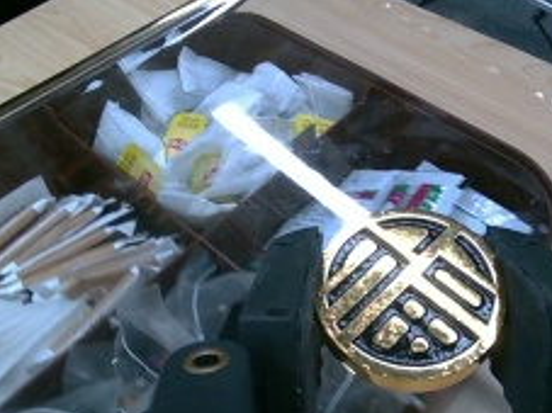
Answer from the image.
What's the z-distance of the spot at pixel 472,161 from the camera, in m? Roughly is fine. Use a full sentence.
From where the picture was taken, the spot at pixel 472,161 is about 0.26 m away.
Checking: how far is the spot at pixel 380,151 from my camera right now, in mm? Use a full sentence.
Looking through the camera, the spot at pixel 380,151 is about 294 mm away.
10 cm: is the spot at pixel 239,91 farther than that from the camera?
Yep.
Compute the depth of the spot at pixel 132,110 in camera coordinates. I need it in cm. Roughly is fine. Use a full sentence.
Relative to the camera, the spot at pixel 132,110 sits at a depth of 32 cm.
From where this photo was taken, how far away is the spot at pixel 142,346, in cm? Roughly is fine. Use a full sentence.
In camera coordinates, the spot at pixel 142,346 has a depth of 22 cm.
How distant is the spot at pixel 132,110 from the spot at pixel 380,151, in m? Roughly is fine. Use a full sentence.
The distance separating the spot at pixel 380,151 and the spot at pixel 132,110 is roughly 0.15 m.
